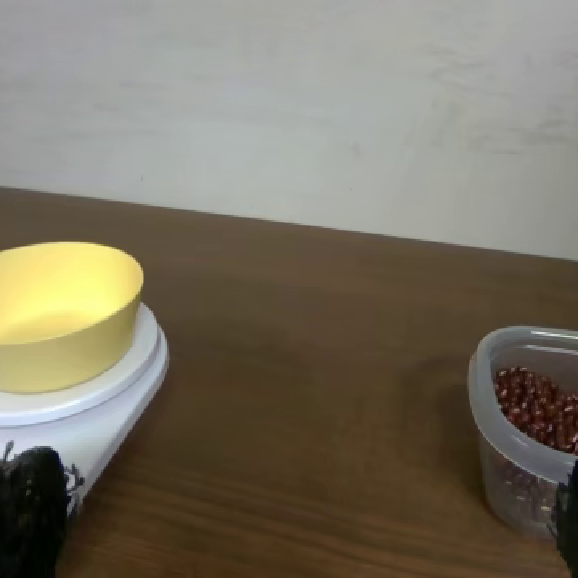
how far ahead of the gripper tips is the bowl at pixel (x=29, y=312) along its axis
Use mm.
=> 246 mm along the approach axis.
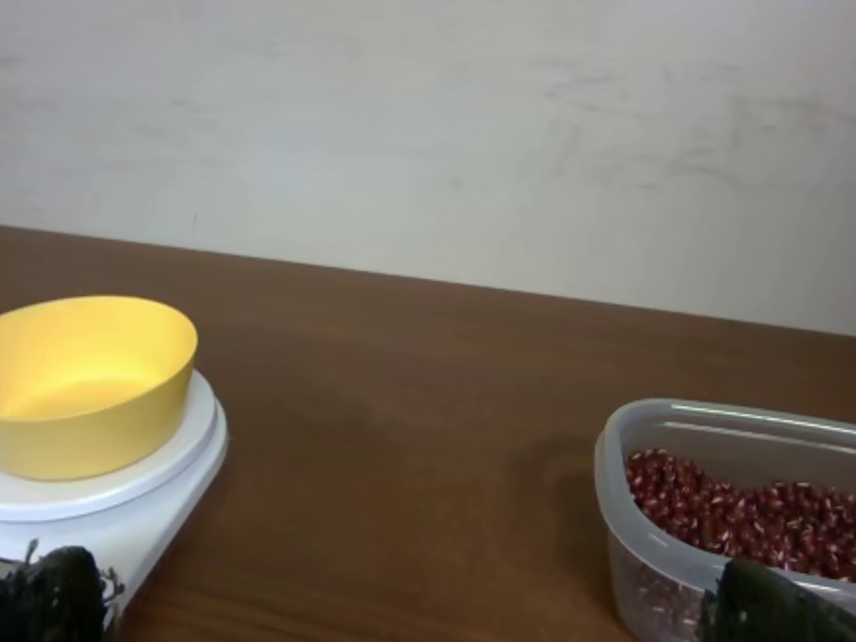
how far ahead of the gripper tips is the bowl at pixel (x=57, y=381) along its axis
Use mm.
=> 247 mm along the approach axis.
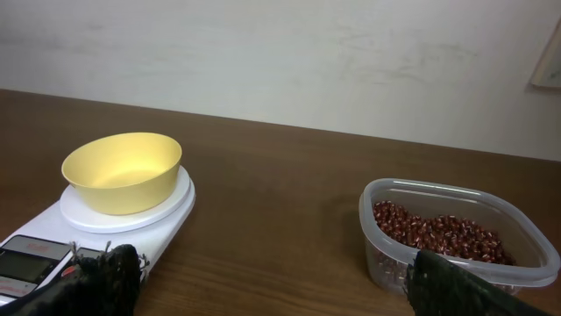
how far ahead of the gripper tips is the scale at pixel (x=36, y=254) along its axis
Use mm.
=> 135 mm along the approach axis.
